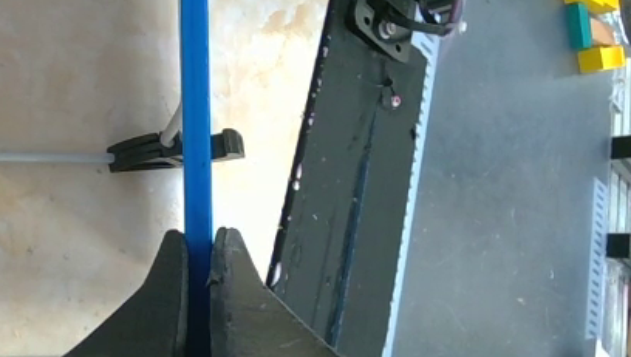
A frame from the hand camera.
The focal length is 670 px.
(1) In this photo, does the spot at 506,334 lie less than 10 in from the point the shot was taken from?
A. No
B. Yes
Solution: A
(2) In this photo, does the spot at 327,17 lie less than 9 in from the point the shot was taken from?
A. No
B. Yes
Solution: A
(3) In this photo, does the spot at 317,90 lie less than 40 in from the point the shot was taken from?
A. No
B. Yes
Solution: B
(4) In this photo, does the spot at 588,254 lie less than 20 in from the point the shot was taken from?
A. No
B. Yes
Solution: A
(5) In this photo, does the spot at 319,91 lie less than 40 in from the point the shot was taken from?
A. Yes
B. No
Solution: A
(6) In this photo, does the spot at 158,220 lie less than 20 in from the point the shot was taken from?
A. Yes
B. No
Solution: A
